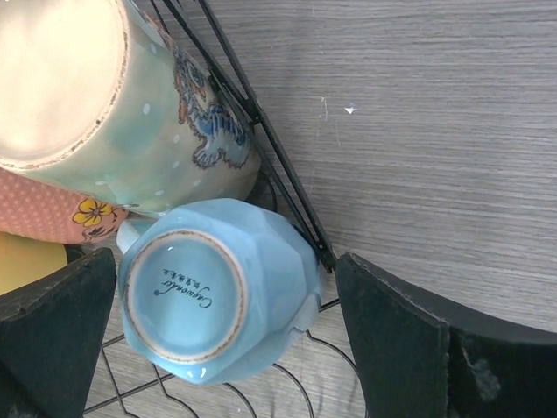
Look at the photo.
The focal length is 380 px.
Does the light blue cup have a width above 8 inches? No
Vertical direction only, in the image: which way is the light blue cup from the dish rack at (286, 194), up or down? Down
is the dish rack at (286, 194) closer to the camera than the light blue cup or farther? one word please Farther
